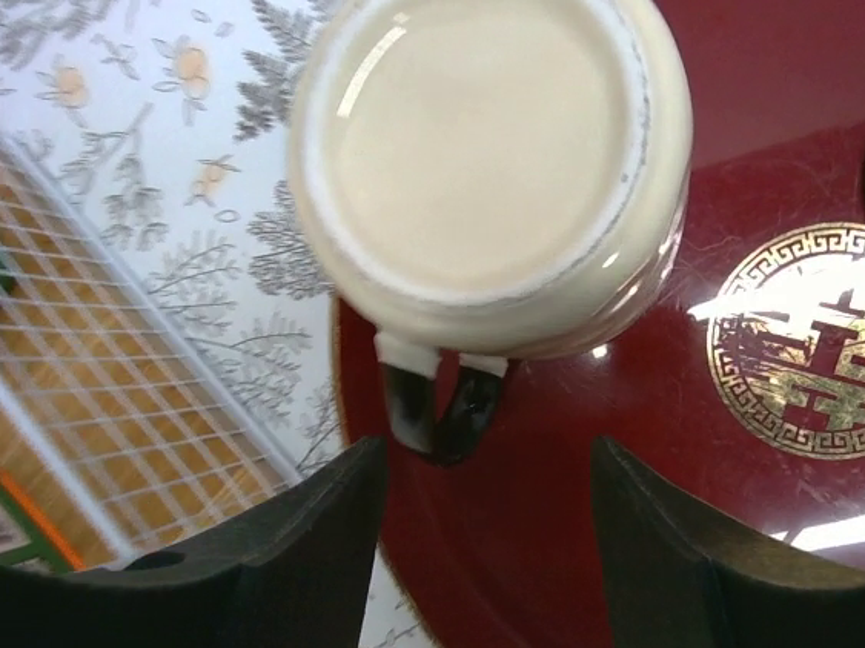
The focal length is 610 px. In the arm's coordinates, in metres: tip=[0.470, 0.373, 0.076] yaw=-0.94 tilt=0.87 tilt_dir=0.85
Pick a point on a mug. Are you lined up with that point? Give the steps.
Mug: pixel (489, 165)
Where the gripper would land if lowered vertically: (530, 428)
Error right in the picture ≈ 0.010 m (measured parallel to the ground, though from here the point appears left of the landing spot)
Error up in the picture ≈ 0.061 m
Picture right, in the arm's axes = (cos(yaw), sin(yaw)) = (cos(-0.94), sin(-0.94)) = (0.590, -0.808)
Picture up, in the arm's axes = (-sin(yaw), cos(yaw)) = (0.808, 0.590)
Move = error right × picture right + error up × picture up = 0.010 × (0.590, -0.808) + 0.061 × (0.808, 0.590) = (0.055, 0.028) m
Target = tip + move = (0.470, 0.373) + (0.055, 0.028) = (0.525, 0.401) m
Distance to move = √(0.055² + 0.028²) = 0.062 m
Lined up (within 0.02 m)? 0.062 ≥ 0.02, so no
